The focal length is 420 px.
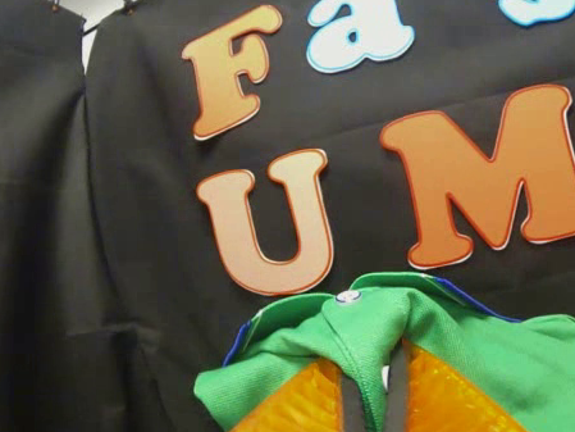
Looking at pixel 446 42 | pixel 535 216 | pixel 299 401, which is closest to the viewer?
pixel 299 401

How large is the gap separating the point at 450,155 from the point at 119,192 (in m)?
0.837

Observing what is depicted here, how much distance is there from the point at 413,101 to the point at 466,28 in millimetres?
236

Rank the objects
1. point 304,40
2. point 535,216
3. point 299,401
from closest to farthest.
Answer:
point 299,401
point 535,216
point 304,40

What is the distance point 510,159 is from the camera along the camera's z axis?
694 mm

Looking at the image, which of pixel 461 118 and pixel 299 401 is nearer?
pixel 299 401

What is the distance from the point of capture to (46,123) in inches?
39.78

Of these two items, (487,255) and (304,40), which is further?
(304,40)

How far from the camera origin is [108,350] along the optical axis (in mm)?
911

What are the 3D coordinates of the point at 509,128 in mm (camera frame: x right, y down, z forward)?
(415, -186, 698)

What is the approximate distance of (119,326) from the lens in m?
0.965

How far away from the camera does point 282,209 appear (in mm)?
908

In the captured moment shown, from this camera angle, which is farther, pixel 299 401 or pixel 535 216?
pixel 535 216

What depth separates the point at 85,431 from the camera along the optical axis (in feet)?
2.546

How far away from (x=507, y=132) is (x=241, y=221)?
0.609 metres

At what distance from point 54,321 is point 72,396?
20.6cm

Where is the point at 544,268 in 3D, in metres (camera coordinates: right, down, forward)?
(0.464, 0.123, 0.663)

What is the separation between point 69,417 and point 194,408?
0.339m

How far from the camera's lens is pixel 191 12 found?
111.7 centimetres

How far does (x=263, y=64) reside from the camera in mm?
975

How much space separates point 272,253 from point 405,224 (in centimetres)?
30.1

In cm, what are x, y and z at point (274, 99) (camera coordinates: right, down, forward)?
(-3.7, -30.9, 94.9)

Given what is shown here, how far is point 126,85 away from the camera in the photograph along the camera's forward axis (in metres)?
1.140
